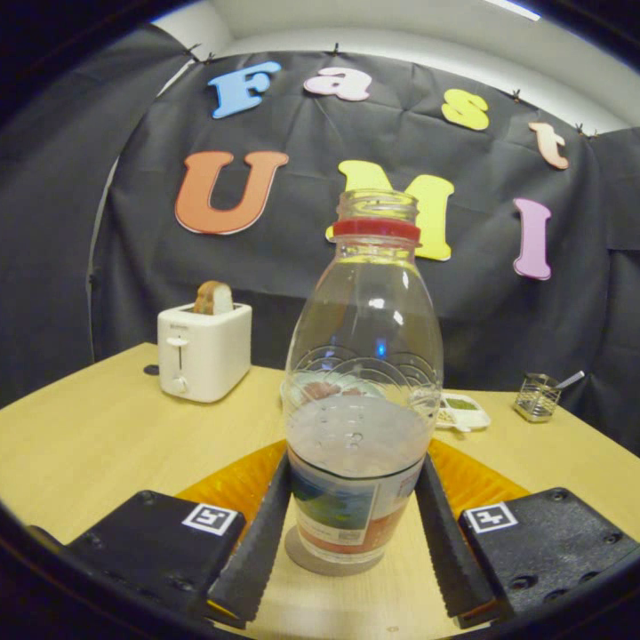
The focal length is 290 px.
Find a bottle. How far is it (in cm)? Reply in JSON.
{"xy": [361, 394], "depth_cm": 9.5}
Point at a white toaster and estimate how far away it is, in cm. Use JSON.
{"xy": [203, 340], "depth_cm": 39.2}
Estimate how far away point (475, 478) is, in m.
0.10
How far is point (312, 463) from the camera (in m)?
0.10
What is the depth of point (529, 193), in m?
0.76
